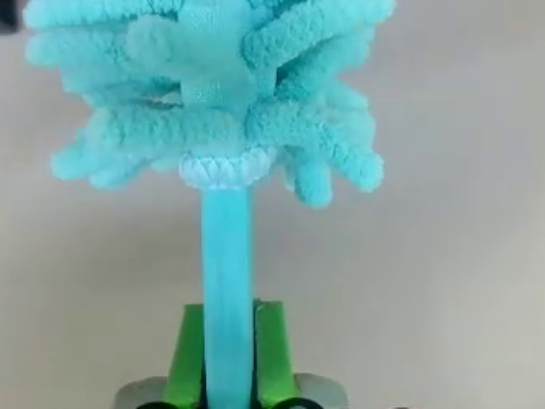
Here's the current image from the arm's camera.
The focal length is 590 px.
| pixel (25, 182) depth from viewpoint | 326 mm. |
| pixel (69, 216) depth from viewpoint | 333 mm. |
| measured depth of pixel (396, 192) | 359 mm. |
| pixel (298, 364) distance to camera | 366 mm. |
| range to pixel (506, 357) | 389 mm. |
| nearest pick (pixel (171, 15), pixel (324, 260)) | Pixel (171, 15). |
